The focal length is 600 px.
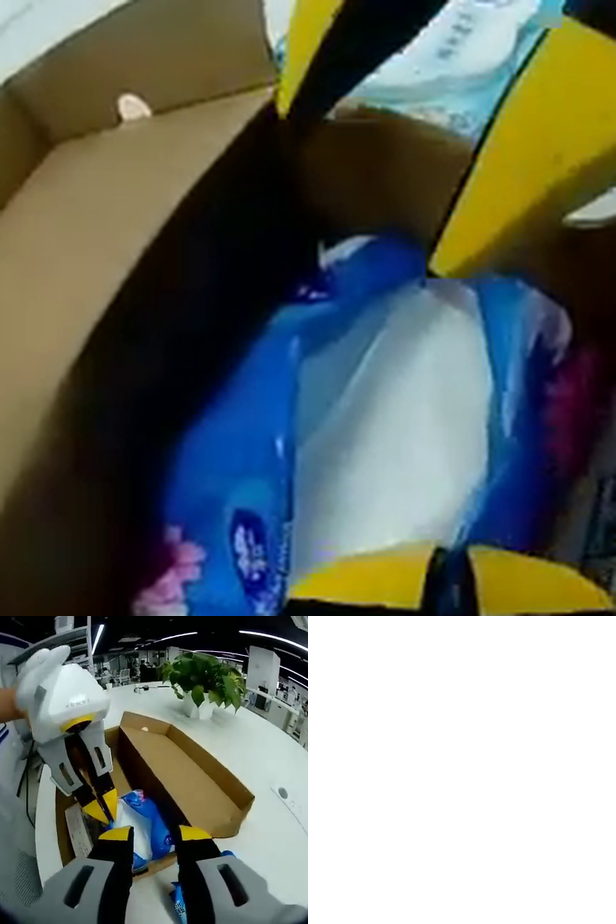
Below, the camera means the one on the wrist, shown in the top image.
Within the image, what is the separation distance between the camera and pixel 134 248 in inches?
4.93

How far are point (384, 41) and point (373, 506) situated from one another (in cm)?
10.1

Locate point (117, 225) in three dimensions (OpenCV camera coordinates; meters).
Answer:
(-0.047, -0.019, 0.140)

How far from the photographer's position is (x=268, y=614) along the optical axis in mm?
121

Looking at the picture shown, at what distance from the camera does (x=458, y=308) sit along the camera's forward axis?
151 mm

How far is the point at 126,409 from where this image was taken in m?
0.130

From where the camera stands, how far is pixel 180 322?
0.139 m

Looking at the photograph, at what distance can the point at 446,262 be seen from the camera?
99 mm

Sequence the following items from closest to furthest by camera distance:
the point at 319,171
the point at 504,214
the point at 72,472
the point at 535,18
1. the point at 504,214
2. the point at 72,472
3. the point at 319,171
4. the point at 535,18

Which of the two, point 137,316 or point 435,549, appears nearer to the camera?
point 435,549

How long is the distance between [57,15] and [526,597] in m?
0.388

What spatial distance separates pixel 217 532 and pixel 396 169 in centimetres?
9.7

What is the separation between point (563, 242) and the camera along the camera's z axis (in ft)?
0.442

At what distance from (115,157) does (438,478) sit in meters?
0.132

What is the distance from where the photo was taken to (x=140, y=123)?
0.187 meters

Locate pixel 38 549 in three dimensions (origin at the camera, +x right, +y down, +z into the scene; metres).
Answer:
(-0.060, 0.051, 0.112)

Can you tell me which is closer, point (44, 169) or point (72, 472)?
point (72, 472)

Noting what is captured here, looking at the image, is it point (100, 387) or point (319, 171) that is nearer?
point (100, 387)

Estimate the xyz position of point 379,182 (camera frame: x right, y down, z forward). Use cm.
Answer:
(1.8, -3.2, 15.0)

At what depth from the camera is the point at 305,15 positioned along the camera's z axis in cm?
10.6

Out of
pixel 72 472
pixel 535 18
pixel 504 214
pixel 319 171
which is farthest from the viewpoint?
pixel 535 18

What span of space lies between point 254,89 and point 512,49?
4.80 inches
